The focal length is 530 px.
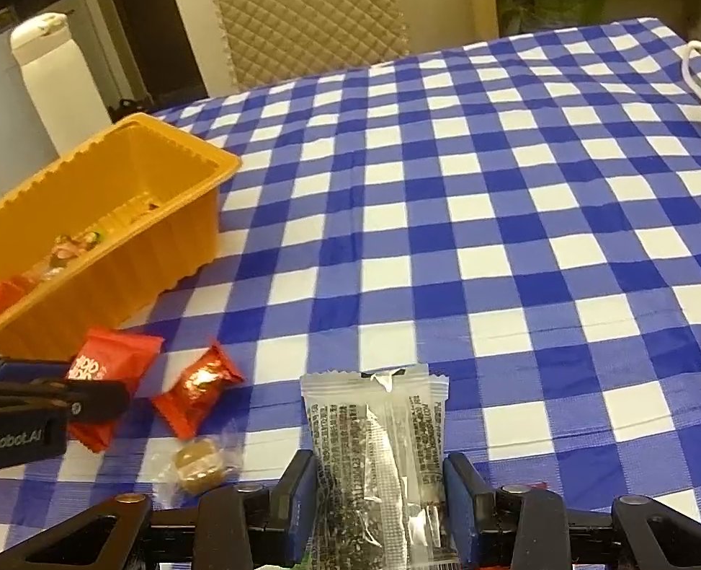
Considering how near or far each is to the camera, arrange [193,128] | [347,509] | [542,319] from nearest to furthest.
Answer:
[347,509] < [542,319] < [193,128]

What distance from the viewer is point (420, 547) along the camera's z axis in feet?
0.39

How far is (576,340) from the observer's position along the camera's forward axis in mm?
240

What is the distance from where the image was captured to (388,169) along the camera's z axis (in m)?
0.39

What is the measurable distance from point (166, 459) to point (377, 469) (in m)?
0.15

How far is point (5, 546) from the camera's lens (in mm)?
218

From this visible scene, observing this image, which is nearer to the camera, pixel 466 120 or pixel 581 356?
pixel 581 356

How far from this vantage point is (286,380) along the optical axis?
0.26 meters

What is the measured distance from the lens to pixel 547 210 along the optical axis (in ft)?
1.05

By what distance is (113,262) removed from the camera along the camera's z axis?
0.957 feet

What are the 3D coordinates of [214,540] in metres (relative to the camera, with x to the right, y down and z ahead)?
(-0.021, 0.038, 0.073)

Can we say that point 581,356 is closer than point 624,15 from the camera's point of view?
Yes

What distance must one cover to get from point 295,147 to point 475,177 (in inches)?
6.43

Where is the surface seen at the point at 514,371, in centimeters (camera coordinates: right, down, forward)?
(7.5, 3.9, 23.6)

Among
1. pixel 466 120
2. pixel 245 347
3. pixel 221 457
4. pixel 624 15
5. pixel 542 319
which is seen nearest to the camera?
pixel 221 457

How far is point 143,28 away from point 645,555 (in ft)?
11.25

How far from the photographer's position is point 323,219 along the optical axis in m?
0.36

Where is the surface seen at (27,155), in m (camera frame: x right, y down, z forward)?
(-1.538, -0.645, 2.185)

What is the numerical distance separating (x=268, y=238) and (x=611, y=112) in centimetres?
29.9

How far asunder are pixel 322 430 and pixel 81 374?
0.15 metres

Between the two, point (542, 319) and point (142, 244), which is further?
point (142, 244)

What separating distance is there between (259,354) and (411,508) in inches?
6.50

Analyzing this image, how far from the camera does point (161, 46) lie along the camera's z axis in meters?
2.88
